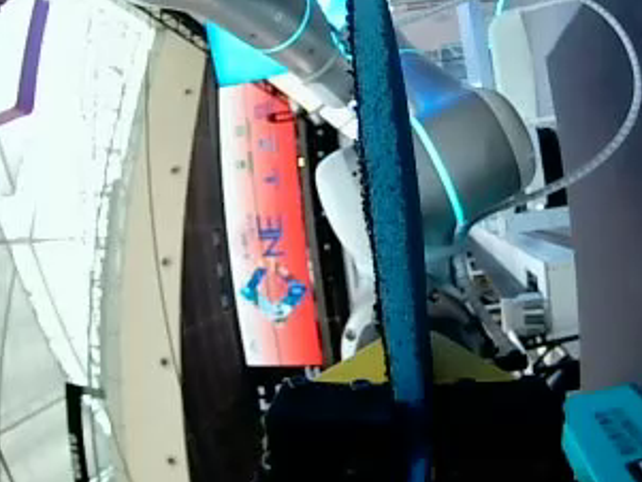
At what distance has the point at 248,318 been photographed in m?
7.488

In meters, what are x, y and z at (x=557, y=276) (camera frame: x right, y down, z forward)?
(1.305, 0.237, 2.285)

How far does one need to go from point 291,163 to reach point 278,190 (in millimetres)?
484

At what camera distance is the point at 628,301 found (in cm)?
58.4

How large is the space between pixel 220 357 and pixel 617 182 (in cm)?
689.6

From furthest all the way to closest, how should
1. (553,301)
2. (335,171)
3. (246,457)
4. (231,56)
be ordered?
(246,457)
(553,301)
(231,56)
(335,171)

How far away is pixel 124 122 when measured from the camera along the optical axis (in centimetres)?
539.6

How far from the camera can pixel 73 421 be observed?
4.842 meters

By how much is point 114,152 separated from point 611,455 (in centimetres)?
595.4

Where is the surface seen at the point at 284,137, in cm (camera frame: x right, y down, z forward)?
(-60.2, -161.7, 705.7)

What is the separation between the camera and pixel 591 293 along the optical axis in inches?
30.48

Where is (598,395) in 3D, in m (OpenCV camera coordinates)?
(0.423, 0.271, 0.599)

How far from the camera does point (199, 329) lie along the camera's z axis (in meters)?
6.540

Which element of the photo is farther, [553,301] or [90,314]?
[90,314]

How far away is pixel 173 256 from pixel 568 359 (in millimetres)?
5204

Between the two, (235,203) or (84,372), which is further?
(235,203)

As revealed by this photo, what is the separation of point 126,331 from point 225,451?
2517mm

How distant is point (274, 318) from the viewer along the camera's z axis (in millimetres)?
7456

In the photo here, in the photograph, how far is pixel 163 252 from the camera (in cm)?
599.2

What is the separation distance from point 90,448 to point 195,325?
248.8 centimetres

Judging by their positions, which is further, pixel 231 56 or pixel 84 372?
pixel 84 372

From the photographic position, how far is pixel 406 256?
7.7cm

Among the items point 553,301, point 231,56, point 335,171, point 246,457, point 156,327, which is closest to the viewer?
point 335,171
